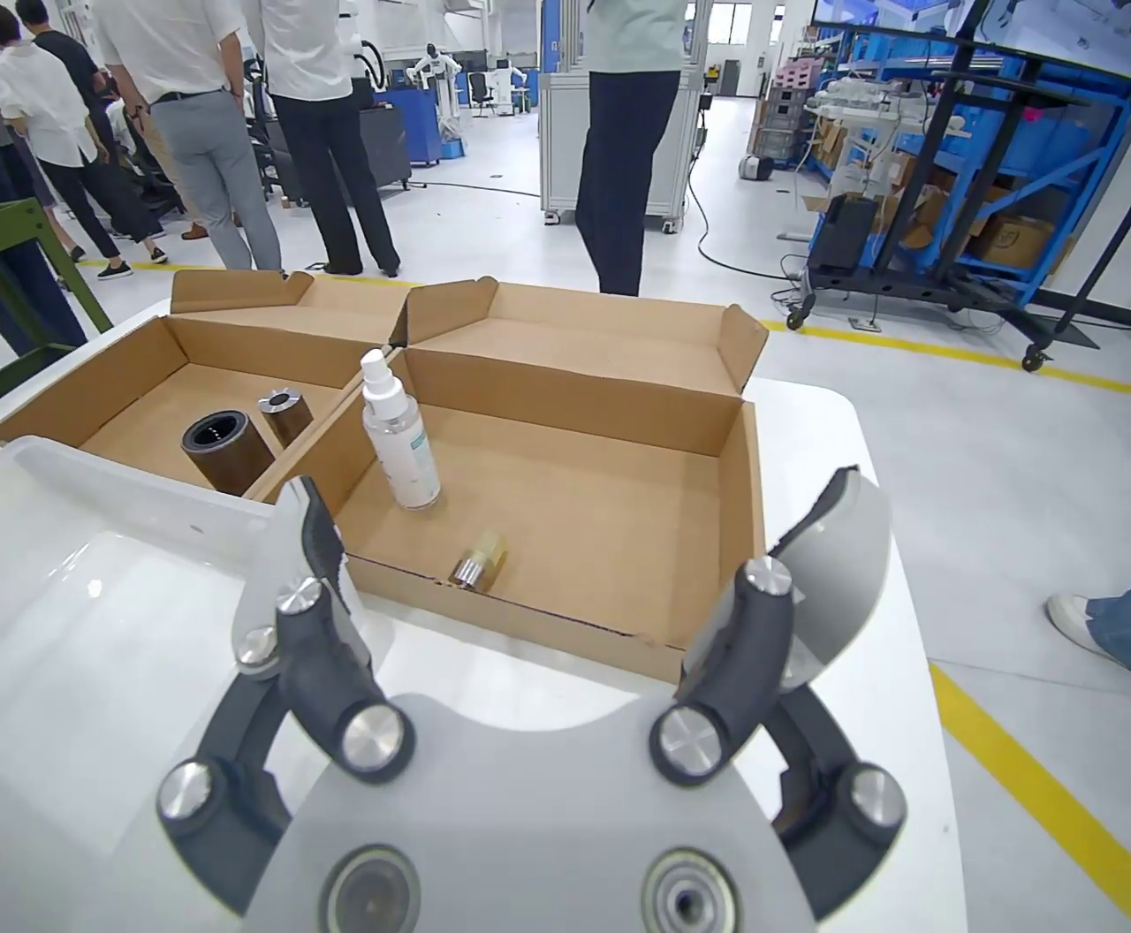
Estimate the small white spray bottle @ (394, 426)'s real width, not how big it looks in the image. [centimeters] The small white spray bottle @ (394, 426): about 3.9 cm.
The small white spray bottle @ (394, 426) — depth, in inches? The small white spray bottle @ (394, 426) sits about 11.5 in away.
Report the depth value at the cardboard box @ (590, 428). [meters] It's roughly 0.409 m from the lens.
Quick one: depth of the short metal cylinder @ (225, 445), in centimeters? Estimated at 31.7 cm.
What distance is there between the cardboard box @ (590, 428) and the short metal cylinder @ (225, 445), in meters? It comes to 0.301 m.
